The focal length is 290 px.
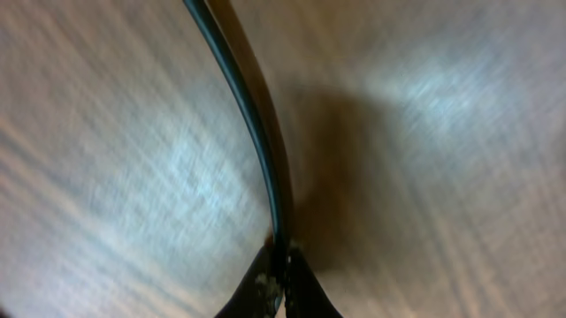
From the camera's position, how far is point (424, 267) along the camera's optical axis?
0.092 m

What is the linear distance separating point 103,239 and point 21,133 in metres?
0.043

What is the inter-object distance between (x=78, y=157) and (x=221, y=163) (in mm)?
46

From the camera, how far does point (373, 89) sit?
0.230 ft

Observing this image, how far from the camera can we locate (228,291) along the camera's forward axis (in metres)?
0.106

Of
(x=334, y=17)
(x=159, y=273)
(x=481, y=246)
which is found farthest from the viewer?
(x=159, y=273)

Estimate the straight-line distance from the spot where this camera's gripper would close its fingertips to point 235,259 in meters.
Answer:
0.016

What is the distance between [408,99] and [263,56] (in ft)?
0.121

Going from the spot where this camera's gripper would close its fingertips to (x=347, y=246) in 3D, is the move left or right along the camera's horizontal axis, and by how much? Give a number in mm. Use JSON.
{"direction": "right", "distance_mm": 21}

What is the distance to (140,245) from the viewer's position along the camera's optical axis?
10.1cm

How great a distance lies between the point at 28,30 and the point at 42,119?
2.5 cm

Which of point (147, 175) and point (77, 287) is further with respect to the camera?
point (77, 287)

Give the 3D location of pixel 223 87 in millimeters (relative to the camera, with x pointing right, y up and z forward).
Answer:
(-16, 19, 74)

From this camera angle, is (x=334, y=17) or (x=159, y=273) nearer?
(x=334, y=17)

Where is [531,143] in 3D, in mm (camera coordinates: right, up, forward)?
(62, 4, 71)

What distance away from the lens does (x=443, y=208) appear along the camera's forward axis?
0.082m

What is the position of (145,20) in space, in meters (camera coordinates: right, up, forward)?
(-0.034, 0.034, 0.069)

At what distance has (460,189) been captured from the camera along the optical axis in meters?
0.079

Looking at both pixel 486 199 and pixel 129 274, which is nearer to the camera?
pixel 486 199

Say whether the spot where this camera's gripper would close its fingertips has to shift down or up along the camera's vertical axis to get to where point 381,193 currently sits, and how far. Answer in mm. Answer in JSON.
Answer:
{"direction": "up", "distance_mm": 24}

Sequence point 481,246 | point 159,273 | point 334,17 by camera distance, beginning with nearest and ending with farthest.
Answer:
point 334,17
point 481,246
point 159,273

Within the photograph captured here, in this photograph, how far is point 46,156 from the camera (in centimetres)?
9.0

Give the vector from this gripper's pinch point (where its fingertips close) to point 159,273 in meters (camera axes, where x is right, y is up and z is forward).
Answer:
(-0.045, -0.009, 0.011)

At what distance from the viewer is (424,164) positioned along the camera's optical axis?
0.252ft

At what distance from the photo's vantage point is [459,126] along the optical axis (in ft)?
0.235

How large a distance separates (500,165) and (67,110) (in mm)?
120
